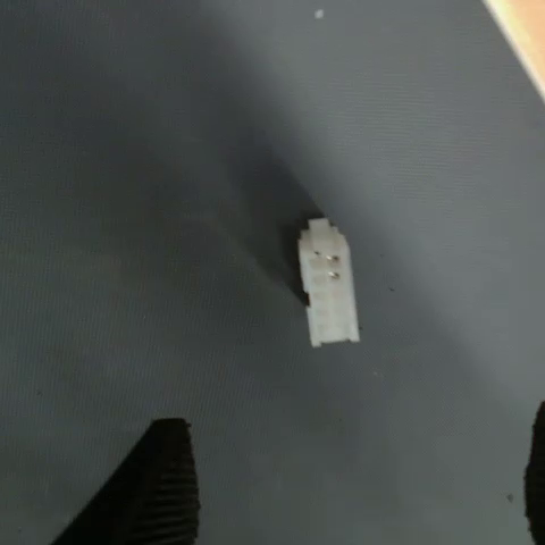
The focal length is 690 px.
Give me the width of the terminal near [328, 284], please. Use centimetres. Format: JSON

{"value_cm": 1.2}

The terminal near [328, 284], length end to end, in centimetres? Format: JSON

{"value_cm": 3.3}

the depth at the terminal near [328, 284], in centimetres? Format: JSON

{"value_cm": 16.8}

